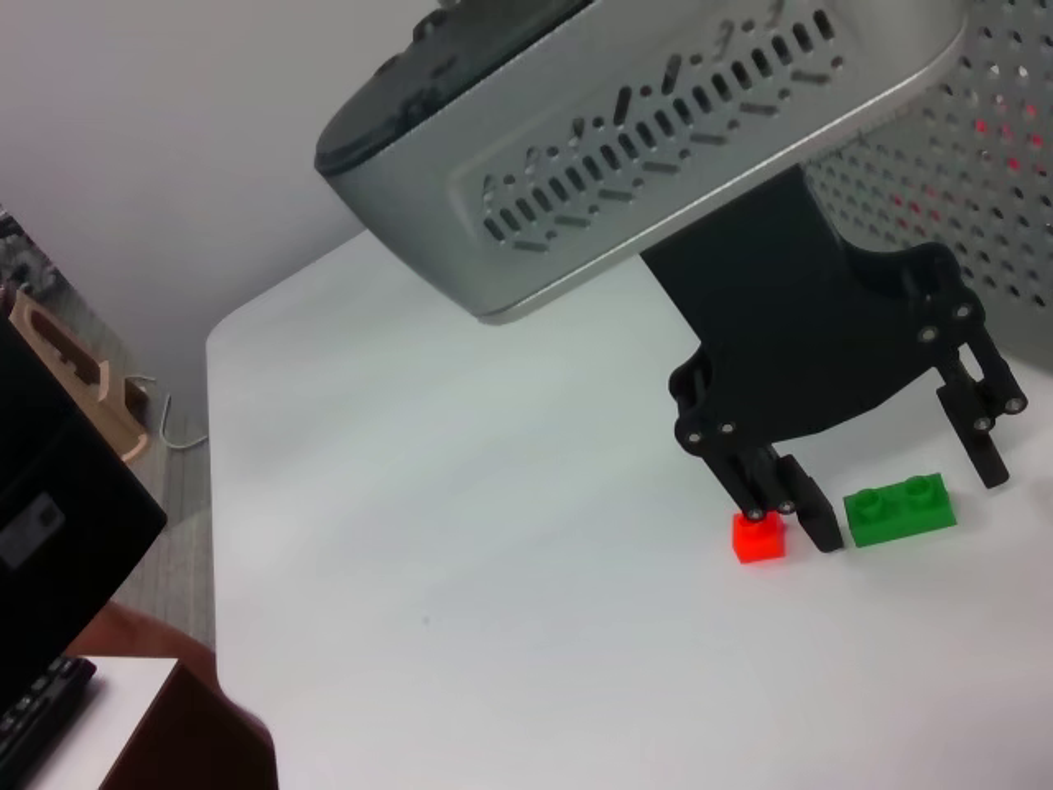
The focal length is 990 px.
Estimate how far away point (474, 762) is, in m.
0.333
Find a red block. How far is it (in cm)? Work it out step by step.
Pixel: (759, 537)
Opposite edges: (731, 538), (783, 538)
Span in pixels = 783 - 731 = 52 px
Actual span: about 1.7 cm
Depth = focal length * actual span / span in pixels = 990 * 1.7 / 52 = 32.4 cm
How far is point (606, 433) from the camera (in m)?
0.431
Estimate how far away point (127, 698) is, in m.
0.795
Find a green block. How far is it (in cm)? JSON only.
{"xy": [899, 507], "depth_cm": 32.1}
